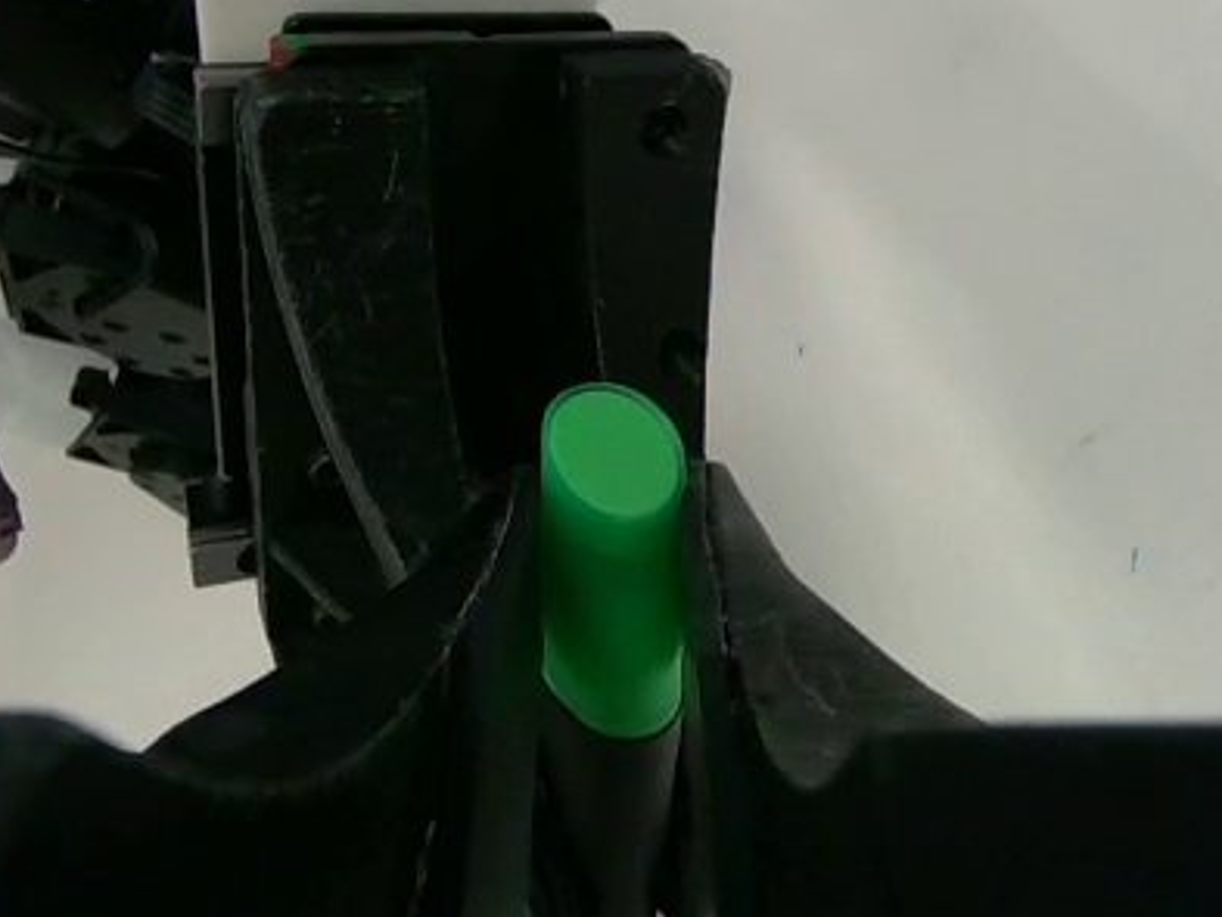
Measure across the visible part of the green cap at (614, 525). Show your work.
Real size ≈ 4.0 cm
Opposite edges: (614, 387), (614, 735)
Apparent size = 735 - 387 = 348 px
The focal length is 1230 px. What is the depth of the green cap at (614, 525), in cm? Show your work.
Distance = focal length · real size / apparent size = 1230 · 4.0 / 348 = 14.1 cm
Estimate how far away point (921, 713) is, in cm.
7.9
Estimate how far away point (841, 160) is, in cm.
44.4
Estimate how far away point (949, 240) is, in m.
0.400
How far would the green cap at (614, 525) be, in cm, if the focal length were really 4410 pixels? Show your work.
Distance = focal length · real size / apparent size = 4410 · 4.0 / 348 = 50.7 cm
